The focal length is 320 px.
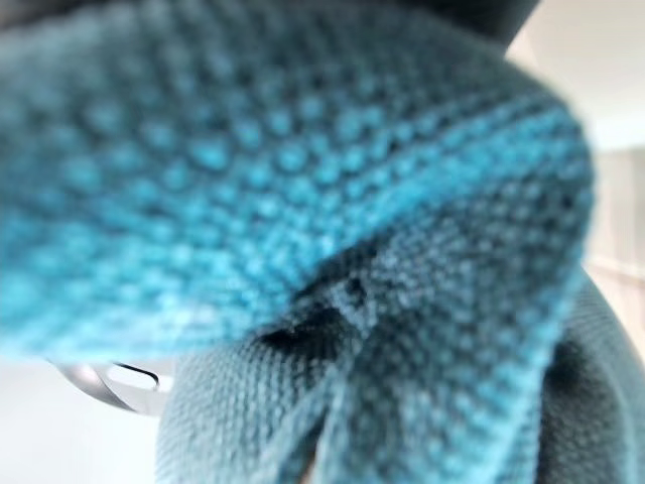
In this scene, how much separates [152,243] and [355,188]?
41mm

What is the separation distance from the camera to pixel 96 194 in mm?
59

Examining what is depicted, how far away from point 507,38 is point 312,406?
92 millimetres

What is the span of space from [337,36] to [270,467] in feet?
0.29

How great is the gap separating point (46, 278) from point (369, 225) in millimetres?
65

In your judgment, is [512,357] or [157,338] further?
[157,338]

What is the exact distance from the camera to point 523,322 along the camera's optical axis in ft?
0.18

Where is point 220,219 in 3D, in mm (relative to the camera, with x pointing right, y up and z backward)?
(-17, 8, -63)

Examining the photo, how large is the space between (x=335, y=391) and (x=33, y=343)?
0.198ft

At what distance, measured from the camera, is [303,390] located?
0.07 meters

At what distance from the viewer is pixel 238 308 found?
79 mm

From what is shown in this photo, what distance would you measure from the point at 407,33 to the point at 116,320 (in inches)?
3.23

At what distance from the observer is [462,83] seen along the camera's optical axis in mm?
57

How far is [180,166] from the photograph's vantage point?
6.1 centimetres

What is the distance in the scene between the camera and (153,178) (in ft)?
0.20

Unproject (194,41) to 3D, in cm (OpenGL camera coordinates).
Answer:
(-2.3, 4.3, -6.3)

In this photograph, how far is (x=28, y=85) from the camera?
59mm

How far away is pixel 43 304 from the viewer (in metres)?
0.06

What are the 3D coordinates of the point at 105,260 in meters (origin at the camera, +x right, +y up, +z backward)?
(-0.040, -0.001, -0.063)

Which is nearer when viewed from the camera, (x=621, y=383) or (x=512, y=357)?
(x=512, y=357)

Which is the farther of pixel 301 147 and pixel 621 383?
pixel 621 383
